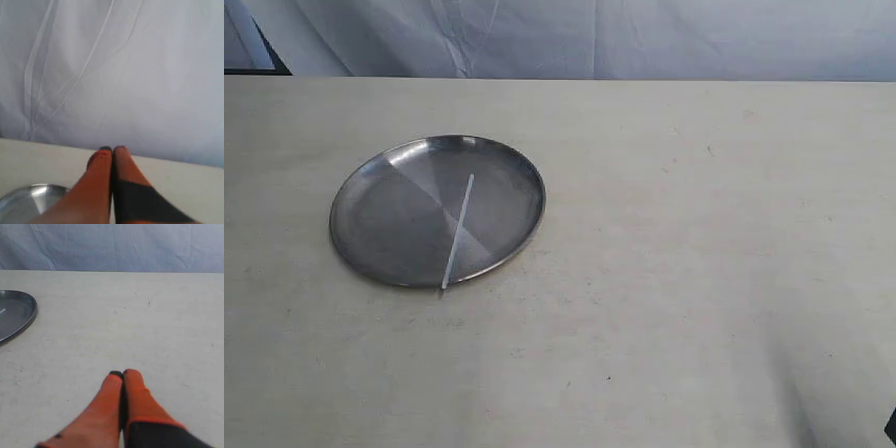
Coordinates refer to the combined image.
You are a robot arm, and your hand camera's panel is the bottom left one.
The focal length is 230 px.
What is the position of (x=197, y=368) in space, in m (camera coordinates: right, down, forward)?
(0.129, 0.049, 0.343)

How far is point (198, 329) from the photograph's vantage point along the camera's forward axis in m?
0.418

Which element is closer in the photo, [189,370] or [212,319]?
[189,370]

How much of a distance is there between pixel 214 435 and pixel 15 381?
0.289m

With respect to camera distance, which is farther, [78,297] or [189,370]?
[78,297]

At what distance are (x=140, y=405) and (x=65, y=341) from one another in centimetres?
36.6

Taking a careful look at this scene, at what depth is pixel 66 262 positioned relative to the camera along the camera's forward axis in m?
0.813

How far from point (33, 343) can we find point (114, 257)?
1.428 feet

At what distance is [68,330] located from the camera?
464mm

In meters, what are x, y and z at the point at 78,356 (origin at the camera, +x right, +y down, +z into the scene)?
(-0.056, 0.034, 0.397)

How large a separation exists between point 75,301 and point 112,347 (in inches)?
8.22

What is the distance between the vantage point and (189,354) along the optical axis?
368mm

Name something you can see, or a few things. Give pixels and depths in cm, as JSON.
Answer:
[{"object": "plate", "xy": [19, 324], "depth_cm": 49.8}]

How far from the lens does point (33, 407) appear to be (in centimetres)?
32.7

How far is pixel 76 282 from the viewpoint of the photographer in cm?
65.0

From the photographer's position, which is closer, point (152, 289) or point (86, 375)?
point (86, 375)

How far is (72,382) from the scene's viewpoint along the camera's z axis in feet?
1.157

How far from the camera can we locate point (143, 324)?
0.449 meters
